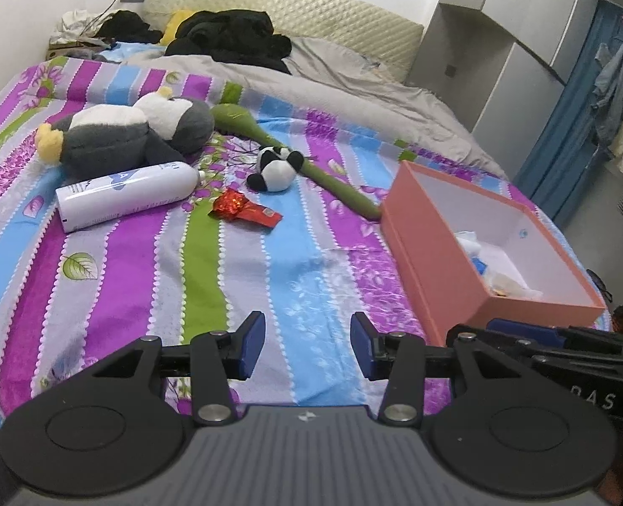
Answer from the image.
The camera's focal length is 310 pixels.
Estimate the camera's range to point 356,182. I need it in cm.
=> Approximately 64.0 centimetres
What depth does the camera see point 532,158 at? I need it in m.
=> Approximately 2.054 metres
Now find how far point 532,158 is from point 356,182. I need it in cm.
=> Approximately 232.5 centimetres
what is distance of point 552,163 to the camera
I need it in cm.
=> Approximately 192.2 centimetres
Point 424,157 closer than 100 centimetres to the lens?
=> Yes
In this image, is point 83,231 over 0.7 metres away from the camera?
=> No
